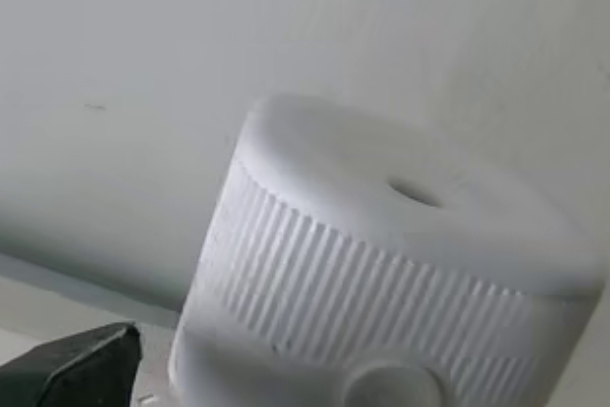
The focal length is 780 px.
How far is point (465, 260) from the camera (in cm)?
8.5
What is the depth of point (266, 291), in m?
0.089
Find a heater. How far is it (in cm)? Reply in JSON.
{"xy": [390, 311], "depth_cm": 8.7}
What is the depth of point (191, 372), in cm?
9.3
